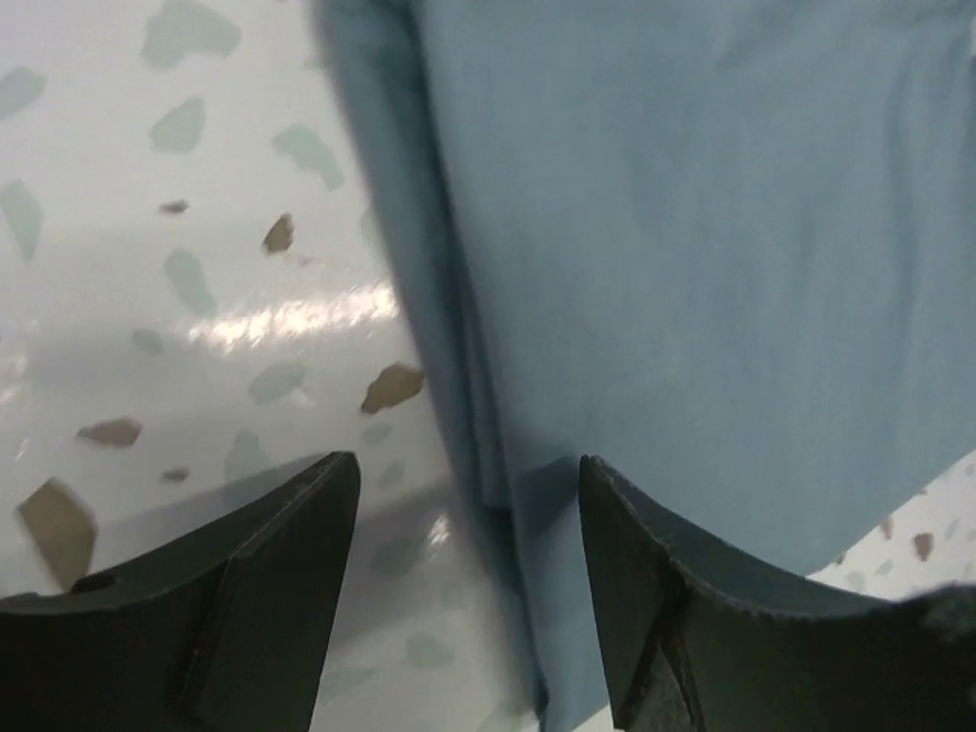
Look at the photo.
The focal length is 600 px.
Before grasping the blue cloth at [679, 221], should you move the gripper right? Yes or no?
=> Yes
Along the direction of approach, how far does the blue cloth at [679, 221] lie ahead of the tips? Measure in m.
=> 0.089 m.
